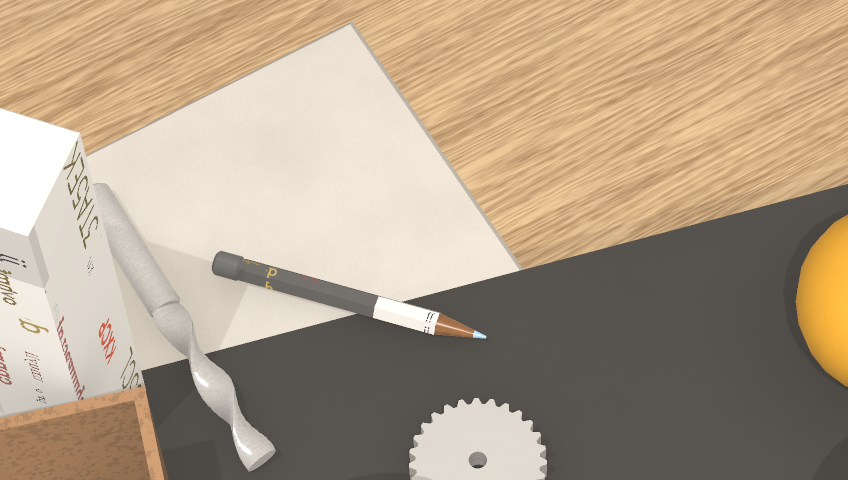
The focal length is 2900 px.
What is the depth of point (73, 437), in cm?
94.1
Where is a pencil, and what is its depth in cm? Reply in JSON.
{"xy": [338, 296], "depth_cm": 102.0}
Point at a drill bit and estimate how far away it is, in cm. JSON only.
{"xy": [177, 326], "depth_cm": 101.6}
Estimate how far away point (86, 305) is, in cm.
91.7
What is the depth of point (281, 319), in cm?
102.6
